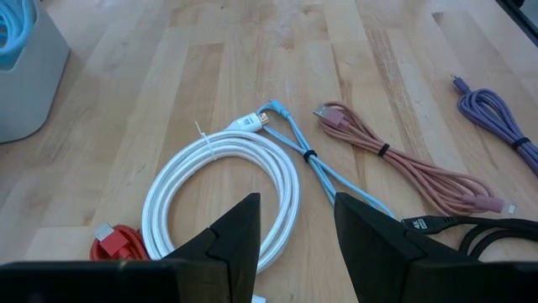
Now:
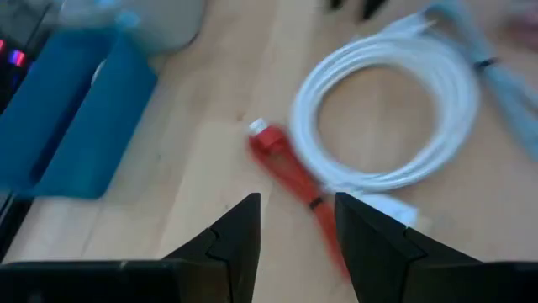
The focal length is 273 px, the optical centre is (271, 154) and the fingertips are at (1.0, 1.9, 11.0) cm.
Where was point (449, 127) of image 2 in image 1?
[284, 211]
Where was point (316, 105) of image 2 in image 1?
[169, 200]
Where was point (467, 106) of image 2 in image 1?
[298, 190]
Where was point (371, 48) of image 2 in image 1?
[219, 142]
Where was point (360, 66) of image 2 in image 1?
[211, 159]
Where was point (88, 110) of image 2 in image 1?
out of view
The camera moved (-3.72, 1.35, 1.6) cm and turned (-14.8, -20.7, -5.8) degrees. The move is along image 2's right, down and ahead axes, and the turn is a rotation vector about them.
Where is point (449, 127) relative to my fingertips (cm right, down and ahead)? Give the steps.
Match in image 1: (284, 211)
Lens distortion: small
Without the rotation = (284, 211) rotated by (14.8, 20.7, 5.8) degrees = (385, 147)
Disparity in x = 385 - 449 = -64 px
Pixels from centre = 385 - 271 = 114 px
Depth = (focal length * move right - pixels from centre * move ahead) / disparity = (273 * (-3.72) - 114 * 1.6) / (-64) = (-1015.56 - 182.4) / (-64) = -1197.96 / (-64) = 18.7 cm
Right of the camera = (x - centre x) * depth / focal length = (449 - 271) * 18.7 / 273 = 12.2 cm
Down from the camera = (y - centre y) * depth / focal length = (127 - 154) * 18.7 / 273 = -1.8 cm
From the fingertips = (right, down, depth) - fingertips = (12.2, -1.8, 18.7) - (1.0, 1.9, 11.0) = (11.2, -3.7, 7.7) cm
Between the fingers? no
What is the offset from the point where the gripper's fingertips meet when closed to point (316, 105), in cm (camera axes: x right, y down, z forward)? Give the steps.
Match in image 1: (169, 200)
Lens distortion: small
Without the rotation = (169, 200) rotated by (14.8, 20.7, 5.8) degrees = (272, 123)
Disparity in x = 272 - 316 = -44 px
Pixels from centre = 272 - 271 = 1 px
Depth = (focal length * move right - pixels from centre * move ahead) / disparity = (273 * (-3.72) - 1 * 1.6) / (-44) = (-1015.56 - 1.6) / (-44) = -1017.16 / (-44) = 23.1 cm
Right of the camera = (x - centre x) * depth / focal length = (316 - 271) * 23.1 / 273 = 3.8 cm
Down from the camera = (y - centre y) * depth / focal length = (105 - 154) * 23.1 / 273 = -4.1 cm
From the fingertips = (right, down, depth) - fingertips = (3.8, -4.1, 23.1) - (1.0, 1.9, 11.0) = (2.8, -6.0, 12.1) cm
Between the fingers? no
